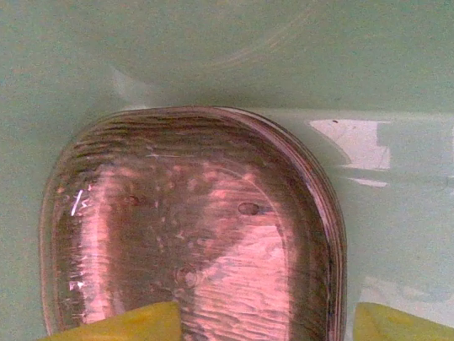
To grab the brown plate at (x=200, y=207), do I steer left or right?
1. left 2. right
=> 1
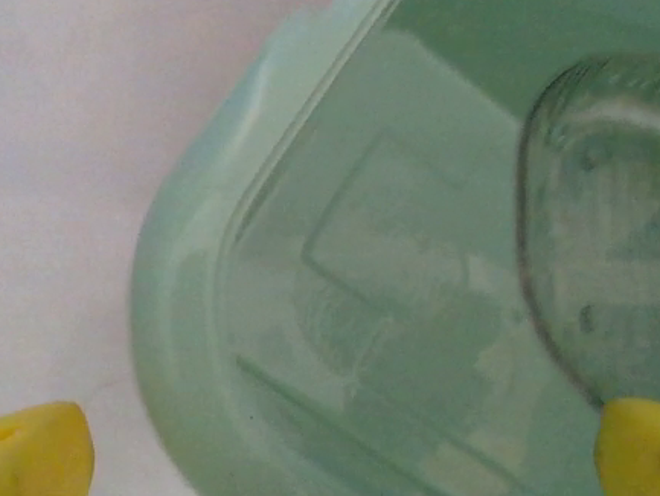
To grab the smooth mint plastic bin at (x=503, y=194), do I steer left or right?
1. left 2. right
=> 2
